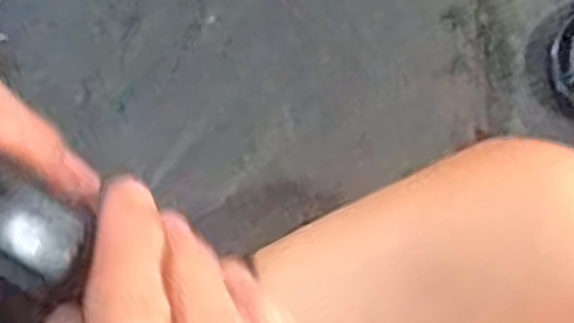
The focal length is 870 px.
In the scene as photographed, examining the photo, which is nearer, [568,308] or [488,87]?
[568,308]

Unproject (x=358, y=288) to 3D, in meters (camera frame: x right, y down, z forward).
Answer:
(0.030, 0.053, 0.367)

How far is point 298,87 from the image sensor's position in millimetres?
605

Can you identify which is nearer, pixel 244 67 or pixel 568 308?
pixel 568 308

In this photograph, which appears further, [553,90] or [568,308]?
[553,90]

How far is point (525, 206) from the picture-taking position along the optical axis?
14.23 inches

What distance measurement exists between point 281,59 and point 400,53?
84 mm

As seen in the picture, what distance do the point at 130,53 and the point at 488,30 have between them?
0.855ft

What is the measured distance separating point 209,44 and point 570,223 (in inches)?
13.22

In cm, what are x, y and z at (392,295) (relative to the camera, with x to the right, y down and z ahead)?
(4.4, 5.6, 36.3)

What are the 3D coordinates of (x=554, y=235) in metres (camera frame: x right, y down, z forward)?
(0.110, 0.030, 0.356)

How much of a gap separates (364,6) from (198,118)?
14.4 cm

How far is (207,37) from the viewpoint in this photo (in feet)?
2.048

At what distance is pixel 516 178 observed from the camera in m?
0.370

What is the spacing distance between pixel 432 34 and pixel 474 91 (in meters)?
0.052

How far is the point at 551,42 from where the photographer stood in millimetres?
629

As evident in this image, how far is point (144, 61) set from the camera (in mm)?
623

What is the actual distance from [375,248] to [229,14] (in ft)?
0.992

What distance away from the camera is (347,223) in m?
0.389

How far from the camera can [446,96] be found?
2.000 ft

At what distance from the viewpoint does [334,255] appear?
37.6 centimetres
